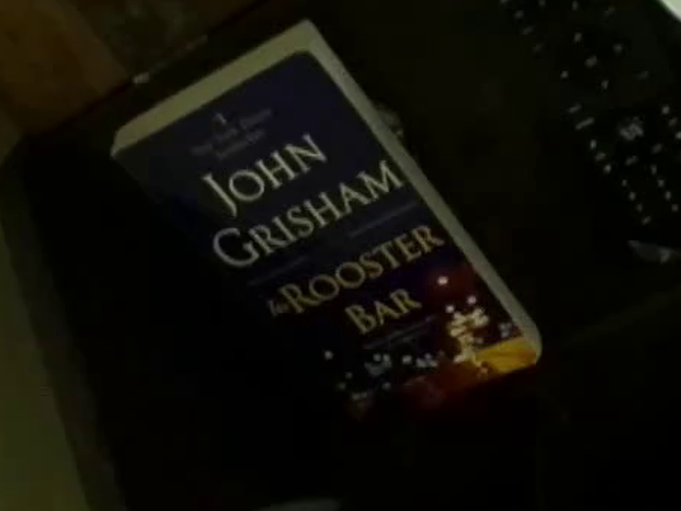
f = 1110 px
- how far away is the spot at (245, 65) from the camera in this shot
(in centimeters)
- Around 47.6 centimeters.
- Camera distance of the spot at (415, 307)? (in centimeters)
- 52.3 centimeters or so.
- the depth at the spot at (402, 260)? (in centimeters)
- About 50.8 centimeters from the camera.
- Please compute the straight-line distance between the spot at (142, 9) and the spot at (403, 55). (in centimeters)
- Straight line: 11.1 centimeters.
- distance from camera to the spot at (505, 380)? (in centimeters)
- It's about 54.5 centimeters away.
